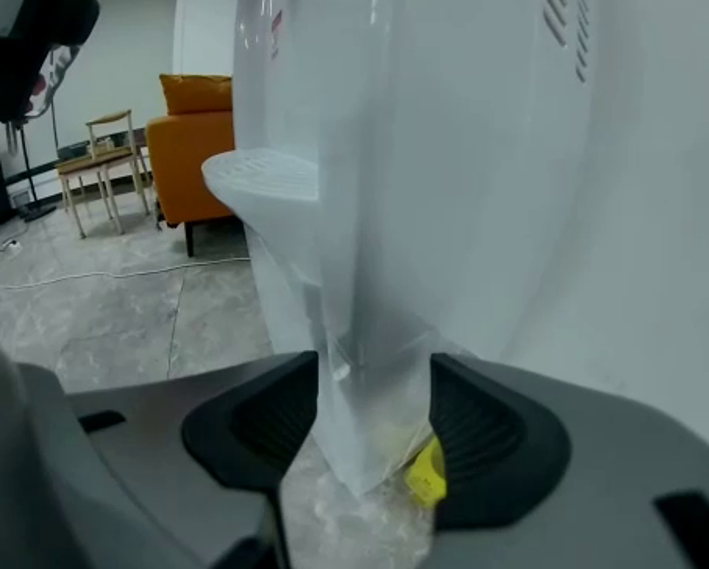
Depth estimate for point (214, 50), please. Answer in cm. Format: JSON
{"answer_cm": 146.6}
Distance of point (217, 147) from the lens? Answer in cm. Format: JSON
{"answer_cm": 69.2}
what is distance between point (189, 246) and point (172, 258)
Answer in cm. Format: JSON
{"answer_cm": 9.9}
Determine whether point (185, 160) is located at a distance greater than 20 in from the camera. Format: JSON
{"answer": true}
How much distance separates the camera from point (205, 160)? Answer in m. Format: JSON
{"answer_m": 0.698}
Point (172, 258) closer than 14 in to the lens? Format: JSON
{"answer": false}
